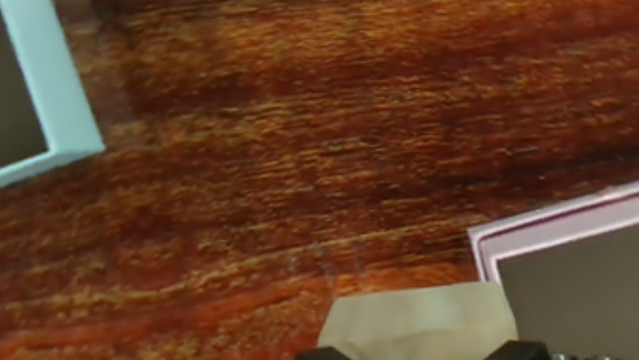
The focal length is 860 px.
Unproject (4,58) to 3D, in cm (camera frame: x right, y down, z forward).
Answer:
(-16.9, -6.7, 49.0)

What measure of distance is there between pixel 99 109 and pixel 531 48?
0.798 feet

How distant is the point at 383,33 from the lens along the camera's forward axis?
0.48 m

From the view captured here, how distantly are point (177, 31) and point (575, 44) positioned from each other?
223 millimetres

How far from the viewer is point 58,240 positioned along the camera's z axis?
0.50 meters

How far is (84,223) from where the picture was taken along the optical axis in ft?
1.63

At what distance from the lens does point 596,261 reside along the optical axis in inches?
18.42

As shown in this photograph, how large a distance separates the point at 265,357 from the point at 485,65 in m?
0.20

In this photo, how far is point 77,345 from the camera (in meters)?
0.50

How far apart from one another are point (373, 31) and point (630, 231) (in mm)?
183

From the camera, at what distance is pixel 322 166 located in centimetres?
48.6

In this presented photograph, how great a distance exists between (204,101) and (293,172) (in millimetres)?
63

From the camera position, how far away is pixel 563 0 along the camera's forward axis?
471 mm

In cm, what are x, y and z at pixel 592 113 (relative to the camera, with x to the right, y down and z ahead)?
(15.5, -3.8, 47.3)

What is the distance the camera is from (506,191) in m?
0.48

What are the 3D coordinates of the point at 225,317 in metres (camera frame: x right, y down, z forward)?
(-0.052, 0.076, 0.495)

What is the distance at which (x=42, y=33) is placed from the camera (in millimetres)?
458

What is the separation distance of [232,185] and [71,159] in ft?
0.28
